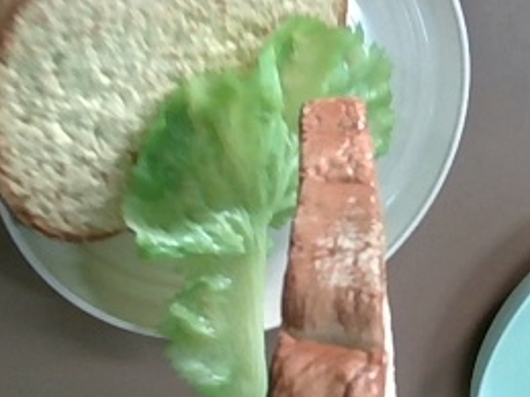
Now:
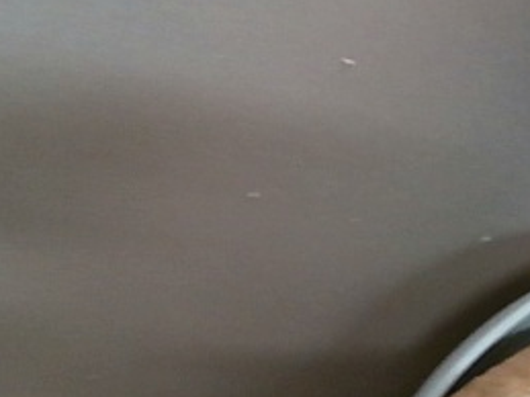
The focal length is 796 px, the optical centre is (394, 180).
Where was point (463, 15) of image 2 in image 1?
out of view
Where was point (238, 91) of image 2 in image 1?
out of view
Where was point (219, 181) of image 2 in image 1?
out of view
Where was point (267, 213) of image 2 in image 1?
out of view
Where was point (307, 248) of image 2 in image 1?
out of view
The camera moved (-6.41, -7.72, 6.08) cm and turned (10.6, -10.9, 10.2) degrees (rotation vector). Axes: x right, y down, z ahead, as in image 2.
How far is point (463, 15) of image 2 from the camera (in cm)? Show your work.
Match in image 1: out of view, so can't triangulate
Depth by eye ≈ 22.8 cm
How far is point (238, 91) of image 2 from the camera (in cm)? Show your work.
Match in image 1: out of view, so can't triangulate
Depth by eye ≈ 20.5 cm
